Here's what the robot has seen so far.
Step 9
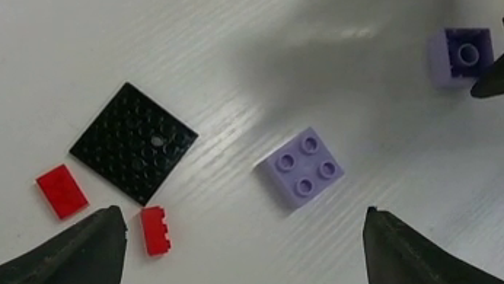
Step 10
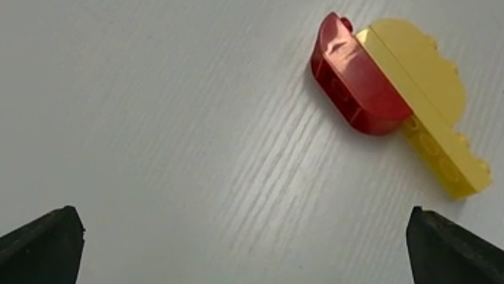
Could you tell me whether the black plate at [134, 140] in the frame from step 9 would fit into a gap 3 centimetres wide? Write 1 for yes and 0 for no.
0
